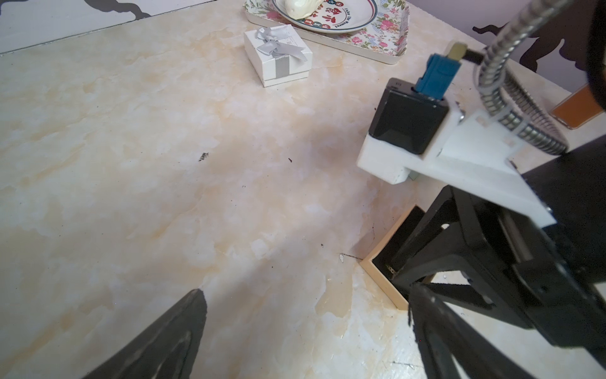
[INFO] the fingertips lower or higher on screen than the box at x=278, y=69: Lower
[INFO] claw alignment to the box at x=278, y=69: Left: 1.4in, up: 3.3in
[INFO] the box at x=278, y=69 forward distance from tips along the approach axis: 10.4in
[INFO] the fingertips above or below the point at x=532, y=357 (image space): Above
